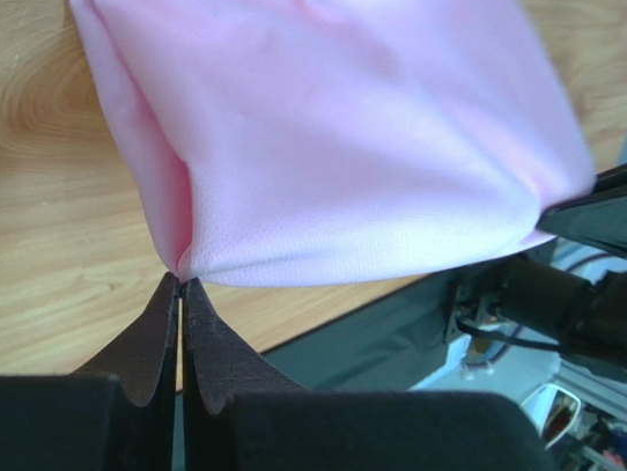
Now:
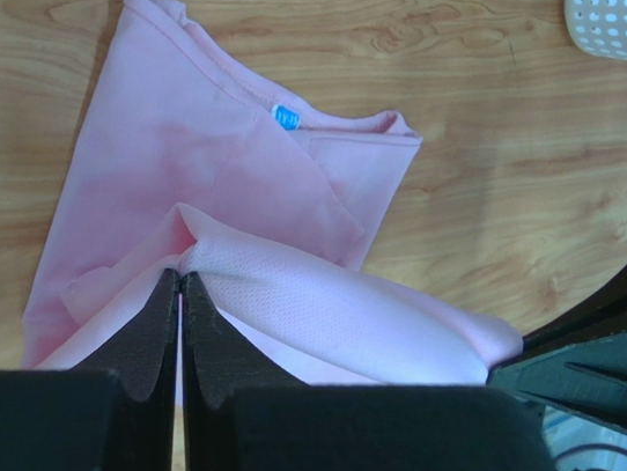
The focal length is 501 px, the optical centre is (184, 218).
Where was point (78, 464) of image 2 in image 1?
on the gripper
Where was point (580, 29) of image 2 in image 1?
out of view
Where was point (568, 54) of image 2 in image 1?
out of view
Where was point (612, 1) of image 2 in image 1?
out of view
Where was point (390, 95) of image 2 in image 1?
out of view
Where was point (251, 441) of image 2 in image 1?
on the gripper
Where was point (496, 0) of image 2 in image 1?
out of view
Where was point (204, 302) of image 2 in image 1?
on the gripper
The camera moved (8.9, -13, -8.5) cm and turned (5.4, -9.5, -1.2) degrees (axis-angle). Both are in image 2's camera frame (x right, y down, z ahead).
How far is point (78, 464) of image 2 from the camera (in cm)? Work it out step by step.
Match in image 1: it moves with the camera, so can't triangulate
Depth ≈ 3.0 cm
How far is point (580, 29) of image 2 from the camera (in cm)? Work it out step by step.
Match in image 1: out of view, so can't triangulate
Depth ≈ 38.2 cm
